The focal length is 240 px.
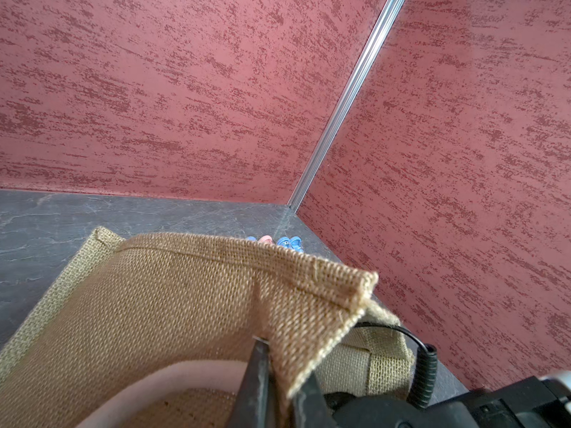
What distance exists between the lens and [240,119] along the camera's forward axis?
2.090ft

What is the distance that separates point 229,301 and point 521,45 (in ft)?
2.657

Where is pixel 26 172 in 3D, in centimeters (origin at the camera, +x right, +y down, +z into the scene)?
(-48.4, -7.3, 43.2)

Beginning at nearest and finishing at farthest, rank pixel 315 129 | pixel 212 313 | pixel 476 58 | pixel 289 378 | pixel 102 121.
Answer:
pixel 289 378 → pixel 212 313 → pixel 102 121 → pixel 476 58 → pixel 315 129

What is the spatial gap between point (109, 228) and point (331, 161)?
0.698 m

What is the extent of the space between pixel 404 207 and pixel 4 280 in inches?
32.72

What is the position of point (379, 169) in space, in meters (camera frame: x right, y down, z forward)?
(0.294, -0.131, 0.769)

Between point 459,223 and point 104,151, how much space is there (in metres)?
0.842

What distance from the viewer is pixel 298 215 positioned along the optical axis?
38.89 inches

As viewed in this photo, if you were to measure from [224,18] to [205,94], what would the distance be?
144mm

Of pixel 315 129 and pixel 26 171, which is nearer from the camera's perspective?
pixel 26 171

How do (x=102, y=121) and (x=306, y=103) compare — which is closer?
(x=102, y=121)

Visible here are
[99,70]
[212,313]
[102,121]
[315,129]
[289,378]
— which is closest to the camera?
[289,378]

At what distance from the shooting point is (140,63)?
0.442m

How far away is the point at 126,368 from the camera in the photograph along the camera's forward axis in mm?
114

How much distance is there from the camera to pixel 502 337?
1.886 feet

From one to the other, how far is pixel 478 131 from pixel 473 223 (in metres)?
0.213

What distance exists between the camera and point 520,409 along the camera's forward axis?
0.139m

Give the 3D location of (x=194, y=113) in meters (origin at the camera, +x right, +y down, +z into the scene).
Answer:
(-0.214, -0.219, 0.553)

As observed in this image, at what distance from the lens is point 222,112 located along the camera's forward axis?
0.595 metres

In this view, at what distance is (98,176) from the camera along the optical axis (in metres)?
0.507

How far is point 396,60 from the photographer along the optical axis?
0.738m

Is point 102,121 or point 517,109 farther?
point 517,109
